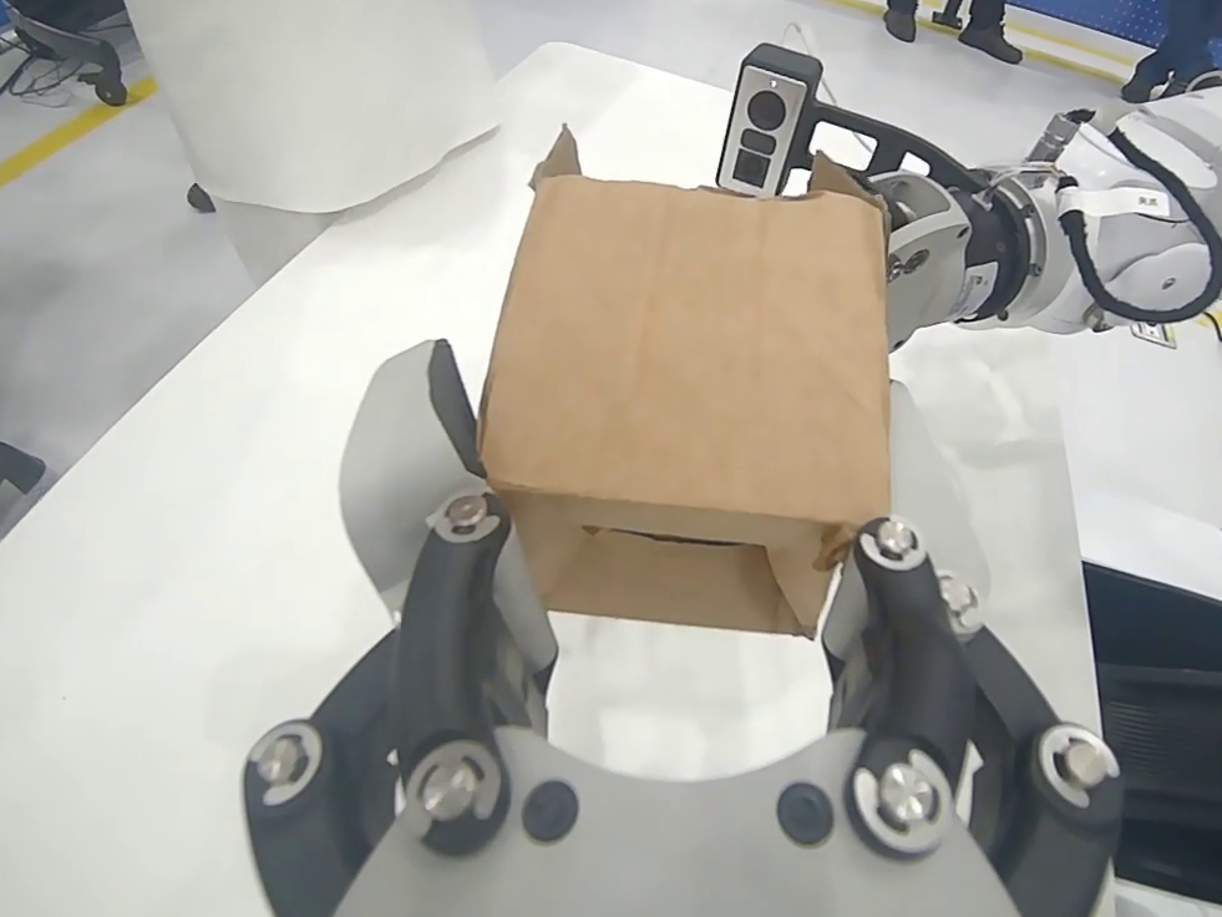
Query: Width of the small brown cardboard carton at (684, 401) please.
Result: Probably around 7.2 cm.
